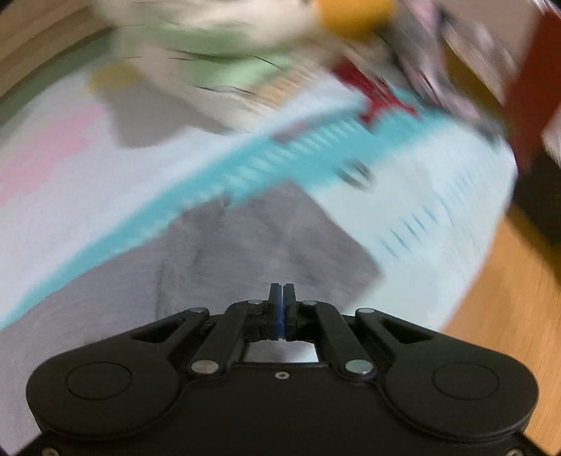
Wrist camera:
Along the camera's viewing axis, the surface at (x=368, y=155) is 276 millimetres out.
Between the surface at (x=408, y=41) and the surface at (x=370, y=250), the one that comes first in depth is the surface at (x=370, y=250).
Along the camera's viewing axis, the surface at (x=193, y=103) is 273 millimetres out.
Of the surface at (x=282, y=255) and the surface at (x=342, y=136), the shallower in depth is the surface at (x=282, y=255).
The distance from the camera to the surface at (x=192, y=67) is 241 millimetres.
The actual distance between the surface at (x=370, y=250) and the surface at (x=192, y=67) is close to 279 millimetres.
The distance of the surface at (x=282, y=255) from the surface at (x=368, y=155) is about 165 millimetres.
